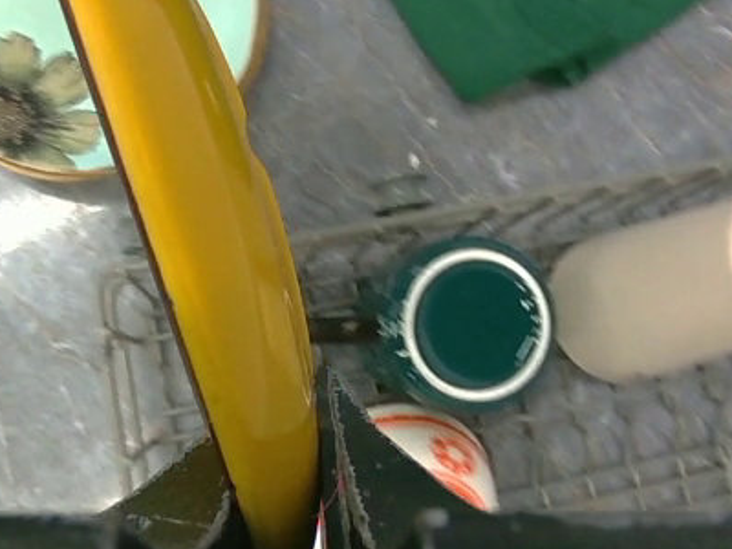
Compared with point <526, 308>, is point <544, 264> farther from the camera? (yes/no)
yes
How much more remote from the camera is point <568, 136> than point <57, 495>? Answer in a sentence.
The gap is 7.6 centimeters.
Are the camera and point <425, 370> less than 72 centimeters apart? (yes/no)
yes
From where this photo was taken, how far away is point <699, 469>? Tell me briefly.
Roughly 44.2 centimeters.
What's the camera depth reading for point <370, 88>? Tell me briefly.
About 43.8 centimeters.
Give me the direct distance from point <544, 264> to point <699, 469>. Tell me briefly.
Just about 15.5 centimeters.
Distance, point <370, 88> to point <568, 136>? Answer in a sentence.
I'd say 12.6 centimeters.
